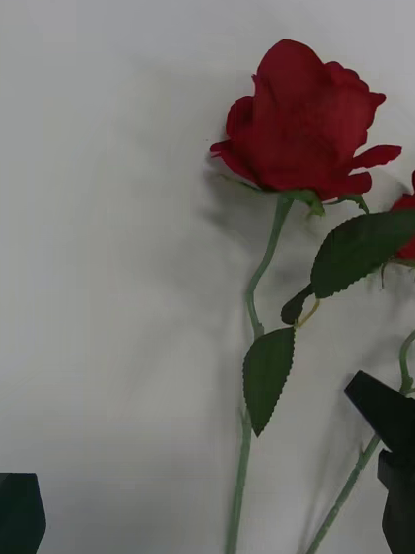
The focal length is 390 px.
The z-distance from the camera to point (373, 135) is 26.8 cm.
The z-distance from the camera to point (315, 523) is 29.0 cm.
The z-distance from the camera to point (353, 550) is 31.0 cm.
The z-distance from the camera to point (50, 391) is 20.6 cm.
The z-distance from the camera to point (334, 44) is 24.8 cm.
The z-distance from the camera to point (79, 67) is 19.5 cm.
